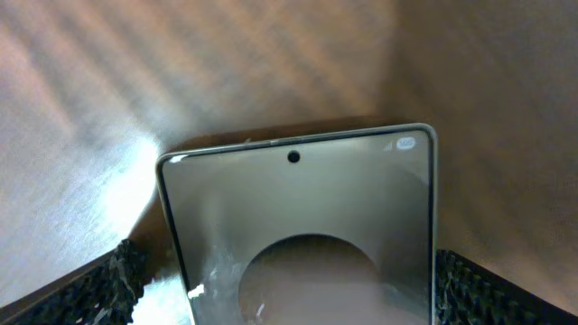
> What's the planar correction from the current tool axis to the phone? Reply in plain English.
Roughly 4 millimeters right and 17 millimeters up.
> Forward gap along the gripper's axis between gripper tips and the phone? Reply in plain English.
5 millimeters from the fingertips.
